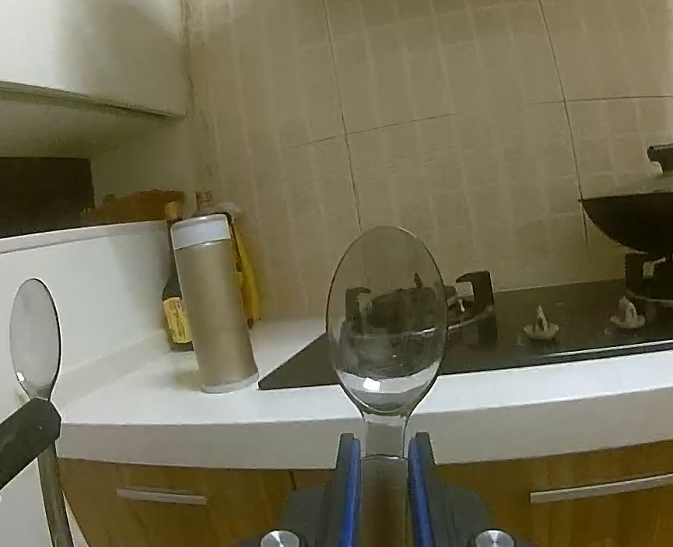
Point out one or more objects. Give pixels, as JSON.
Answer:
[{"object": "black gas hob", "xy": [558, 328]}]

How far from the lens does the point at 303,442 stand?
0.412 metres

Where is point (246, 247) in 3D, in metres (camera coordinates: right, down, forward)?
(-0.203, -0.060, 1.068)

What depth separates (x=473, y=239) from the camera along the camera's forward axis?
0.919 m

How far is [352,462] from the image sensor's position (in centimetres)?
10.3

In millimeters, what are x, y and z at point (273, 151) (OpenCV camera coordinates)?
(-140, -269, 1024)

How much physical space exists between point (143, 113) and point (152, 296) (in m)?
0.402

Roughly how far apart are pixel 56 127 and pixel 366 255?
975 millimetres

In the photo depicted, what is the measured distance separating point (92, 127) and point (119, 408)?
2.212 feet

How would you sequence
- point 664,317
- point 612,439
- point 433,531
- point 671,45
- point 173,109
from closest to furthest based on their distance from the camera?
point 433,531 → point 612,439 → point 664,317 → point 671,45 → point 173,109

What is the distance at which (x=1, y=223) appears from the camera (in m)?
0.874

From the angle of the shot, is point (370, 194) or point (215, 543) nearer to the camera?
point (215, 543)

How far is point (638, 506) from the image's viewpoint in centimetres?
33.3

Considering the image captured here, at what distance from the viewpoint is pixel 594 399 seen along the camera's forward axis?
32.9 cm

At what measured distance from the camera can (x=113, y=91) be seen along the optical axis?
2.684 feet

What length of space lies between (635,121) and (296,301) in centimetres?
81.3

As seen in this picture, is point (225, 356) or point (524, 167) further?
point (524, 167)

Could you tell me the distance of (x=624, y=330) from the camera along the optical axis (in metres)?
0.448
